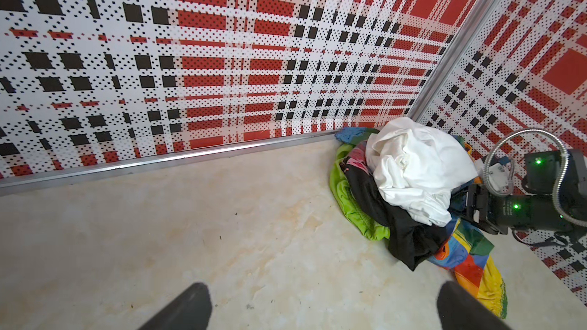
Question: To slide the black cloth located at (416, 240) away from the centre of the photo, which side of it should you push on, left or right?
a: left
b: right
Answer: a

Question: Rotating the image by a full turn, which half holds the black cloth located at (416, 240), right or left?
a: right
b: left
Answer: a

